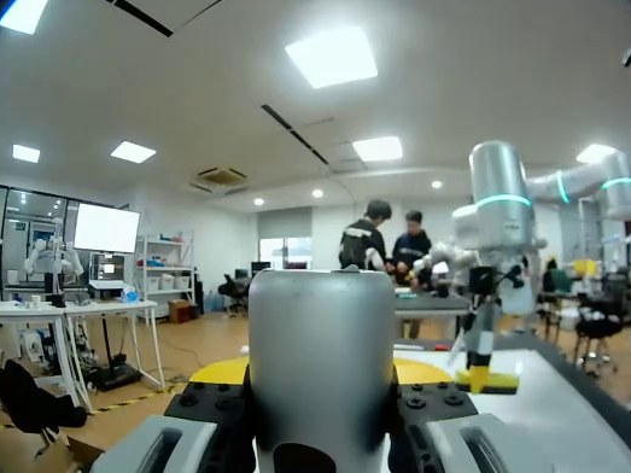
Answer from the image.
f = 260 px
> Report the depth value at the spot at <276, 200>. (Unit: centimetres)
About 531.6 cm.
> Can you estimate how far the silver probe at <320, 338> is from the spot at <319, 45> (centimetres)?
About 199.1 cm.
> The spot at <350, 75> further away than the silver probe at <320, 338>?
Yes.
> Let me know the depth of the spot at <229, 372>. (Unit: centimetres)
About 8.4 cm.
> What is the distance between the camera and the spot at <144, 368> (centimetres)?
About 183.7 cm.
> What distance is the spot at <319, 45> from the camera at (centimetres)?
About 146.9 cm.
